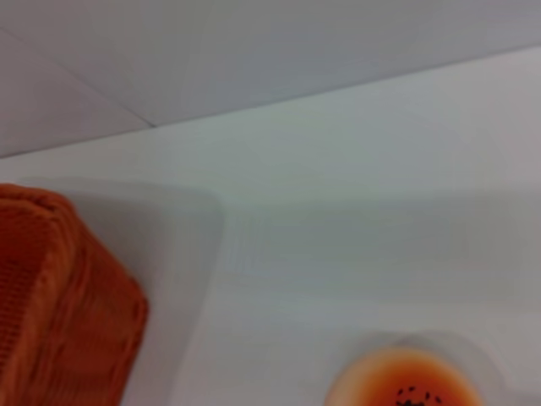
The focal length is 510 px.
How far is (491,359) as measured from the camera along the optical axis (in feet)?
1.010

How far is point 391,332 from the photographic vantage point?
34.0 cm

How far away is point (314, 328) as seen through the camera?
36.7 centimetres

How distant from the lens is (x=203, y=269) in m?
0.431

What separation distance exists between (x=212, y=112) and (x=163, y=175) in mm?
80

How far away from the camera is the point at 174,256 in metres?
0.451

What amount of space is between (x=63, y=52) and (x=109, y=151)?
16.0 cm

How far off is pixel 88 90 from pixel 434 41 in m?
0.278

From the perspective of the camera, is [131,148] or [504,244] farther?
[131,148]

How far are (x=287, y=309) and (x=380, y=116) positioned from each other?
0.166 metres

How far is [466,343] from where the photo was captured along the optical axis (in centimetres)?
31.7

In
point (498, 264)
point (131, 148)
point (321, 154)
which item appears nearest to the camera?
point (498, 264)

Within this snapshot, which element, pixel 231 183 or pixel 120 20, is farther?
pixel 231 183

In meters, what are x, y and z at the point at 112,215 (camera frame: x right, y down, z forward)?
(-0.161, 0.011, 0.506)

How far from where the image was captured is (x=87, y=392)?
0.362 meters

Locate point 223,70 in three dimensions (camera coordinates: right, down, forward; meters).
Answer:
(-0.041, -0.105, 0.404)

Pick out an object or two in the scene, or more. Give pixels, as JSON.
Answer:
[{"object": "egg yolk pastry", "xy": [407, 386]}]

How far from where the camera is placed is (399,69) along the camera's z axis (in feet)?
1.310
